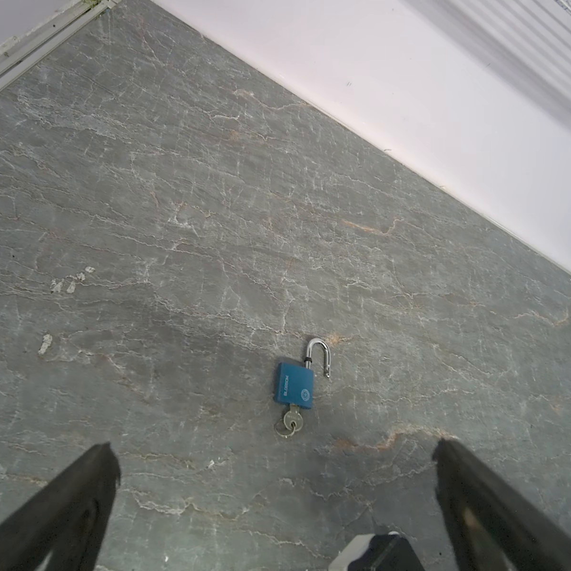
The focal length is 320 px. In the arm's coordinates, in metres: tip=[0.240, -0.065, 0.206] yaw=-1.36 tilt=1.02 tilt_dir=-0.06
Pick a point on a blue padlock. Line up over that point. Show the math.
Blue padlock: at (295, 386)
Going straight down, the gripper lands at: (163, 467)
Offset right in the image ≈ 0.112 m
Offset up in the image ≈ 0.064 m
Image right, in the arm's axes = (cos(yaw), sin(yaw)) = (cos(-1.36), sin(-1.36)) = (0.209, -0.978)
Image up, in the arm's axes = (-sin(yaw), cos(yaw)) = (0.978, 0.209)
Move = offset right * image right + offset up * image up = 0.112 * (0.209, -0.978) + 0.064 * (0.978, 0.209) = (0.086, -0.096) m
New position = tip + move = (0.240, -0.065) + (0.086, -0.096) = (0.326, -0.161) m
Length of the move = sqrt(0.086^2 + (-0.096)^2) = 0.129 m
Lined up before the move (within 0.02 m)? 0.129 >= 0.02, so no
